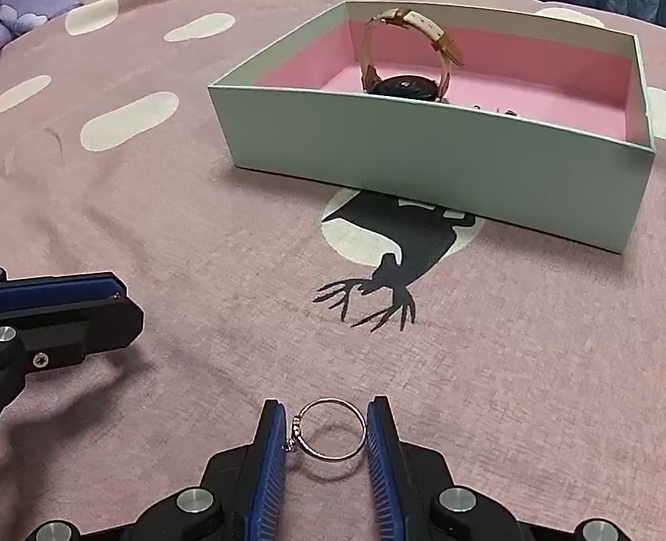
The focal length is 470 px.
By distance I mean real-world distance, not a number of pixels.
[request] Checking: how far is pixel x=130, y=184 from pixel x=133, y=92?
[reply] A straight line from pixel x=130, y=184 to pixel x=133, y=92 would be 12.8 centimeters long.
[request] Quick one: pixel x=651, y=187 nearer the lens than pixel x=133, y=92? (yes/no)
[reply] yes
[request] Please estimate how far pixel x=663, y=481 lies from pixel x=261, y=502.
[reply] The straight-line distance between pixel x=663, y=481 and pixel x=261, y=502 is 10.9 centimeters.
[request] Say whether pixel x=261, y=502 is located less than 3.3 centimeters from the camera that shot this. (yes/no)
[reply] no
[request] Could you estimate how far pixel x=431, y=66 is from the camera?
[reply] The camera's distance to pixel x=431, y=66 comes out to 29.9 centimeters.
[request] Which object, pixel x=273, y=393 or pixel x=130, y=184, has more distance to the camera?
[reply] In terms of distance to the camera, between pixel x=273, y=393 and pixel x=130, y=184 the larger belongs to pixel x=130, y=184.
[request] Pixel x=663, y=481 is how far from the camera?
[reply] Pixel x=663, y=481 appears at a camera distance of 9.8 centimeters.
